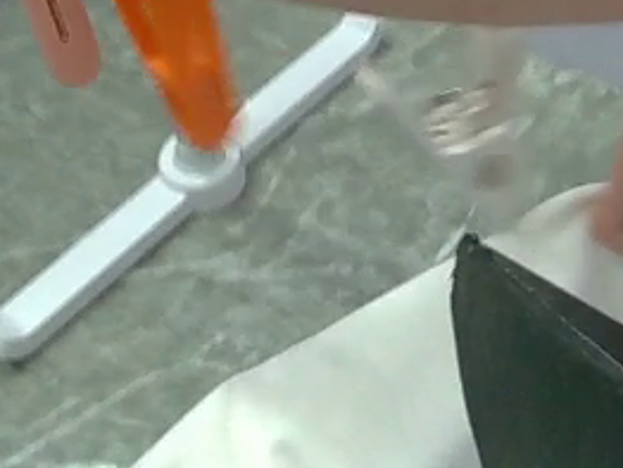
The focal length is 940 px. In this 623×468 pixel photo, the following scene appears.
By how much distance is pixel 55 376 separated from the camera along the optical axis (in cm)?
56.4

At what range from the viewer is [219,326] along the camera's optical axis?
1.900ft

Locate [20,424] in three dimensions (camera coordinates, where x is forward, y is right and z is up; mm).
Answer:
(547, -172, -112)

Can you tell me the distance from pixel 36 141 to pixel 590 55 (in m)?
0.408

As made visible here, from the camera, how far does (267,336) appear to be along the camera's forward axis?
57.2cm

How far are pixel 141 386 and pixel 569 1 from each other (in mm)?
442

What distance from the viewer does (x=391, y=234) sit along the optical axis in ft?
2.007

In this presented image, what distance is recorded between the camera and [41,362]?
0.571m

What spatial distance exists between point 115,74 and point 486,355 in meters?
0.634

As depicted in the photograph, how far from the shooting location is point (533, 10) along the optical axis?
16.2 centimetres

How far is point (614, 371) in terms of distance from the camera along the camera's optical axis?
0.314 feet

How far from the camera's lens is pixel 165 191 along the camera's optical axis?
24.38 inches

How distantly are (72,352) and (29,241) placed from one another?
3.91 inches

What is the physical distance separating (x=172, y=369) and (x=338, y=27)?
0.970 ft

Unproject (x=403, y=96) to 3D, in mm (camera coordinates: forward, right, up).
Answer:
(684, 65, 101)

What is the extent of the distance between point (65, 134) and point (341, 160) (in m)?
0.210

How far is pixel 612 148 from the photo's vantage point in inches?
25.32

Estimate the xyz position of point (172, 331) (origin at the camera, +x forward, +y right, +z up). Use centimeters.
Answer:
(57.9, -8.7, -6.0)
